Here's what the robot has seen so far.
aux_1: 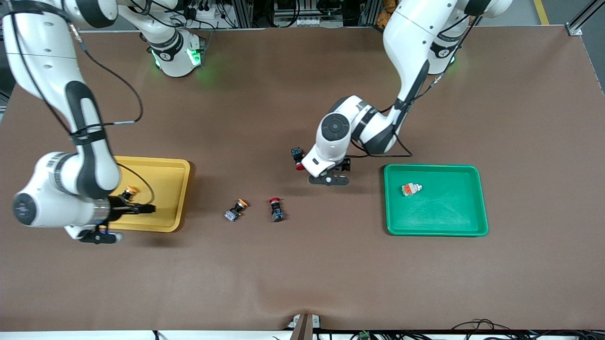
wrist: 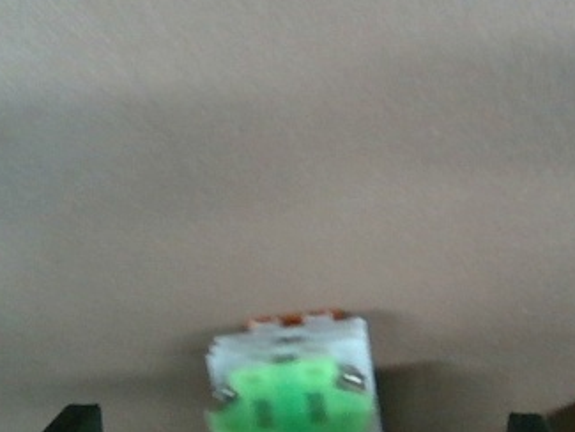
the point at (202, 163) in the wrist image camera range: 17.1 centimeters
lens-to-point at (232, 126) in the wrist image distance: 16.8 centimeters
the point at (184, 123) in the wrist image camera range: 16.9 centimeters
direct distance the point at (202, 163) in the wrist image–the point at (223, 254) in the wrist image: 2.4 centimeters
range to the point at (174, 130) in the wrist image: 17.0 centimeters
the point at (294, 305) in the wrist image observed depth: 17.8 centimeters
